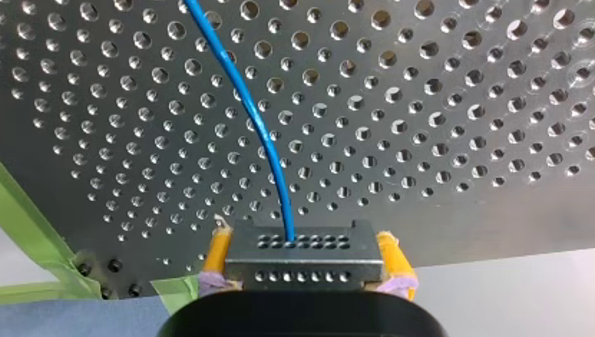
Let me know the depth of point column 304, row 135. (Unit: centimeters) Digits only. 25.1
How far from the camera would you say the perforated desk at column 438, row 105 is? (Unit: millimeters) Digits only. 232
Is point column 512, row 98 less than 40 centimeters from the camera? yes
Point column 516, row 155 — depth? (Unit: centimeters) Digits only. 24.5
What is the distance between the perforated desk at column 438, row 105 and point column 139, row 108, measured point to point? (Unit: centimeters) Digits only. 16.7
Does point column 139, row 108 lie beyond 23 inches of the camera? no
